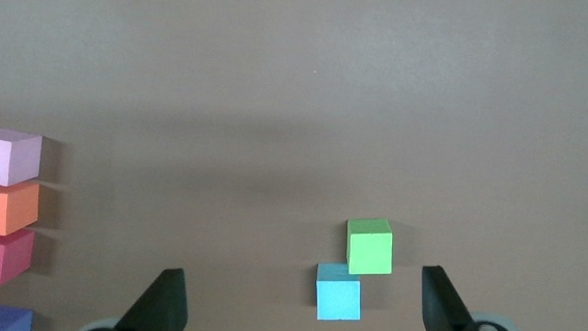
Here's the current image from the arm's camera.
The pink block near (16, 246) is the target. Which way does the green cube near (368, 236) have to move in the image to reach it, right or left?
left

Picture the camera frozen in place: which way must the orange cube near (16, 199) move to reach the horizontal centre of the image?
right

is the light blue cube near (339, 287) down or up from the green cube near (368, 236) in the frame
down

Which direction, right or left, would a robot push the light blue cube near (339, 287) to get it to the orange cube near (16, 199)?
left

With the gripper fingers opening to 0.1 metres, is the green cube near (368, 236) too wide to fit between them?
No.

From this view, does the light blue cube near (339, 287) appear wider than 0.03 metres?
Yes.

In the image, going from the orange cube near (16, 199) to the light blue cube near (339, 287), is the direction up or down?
down

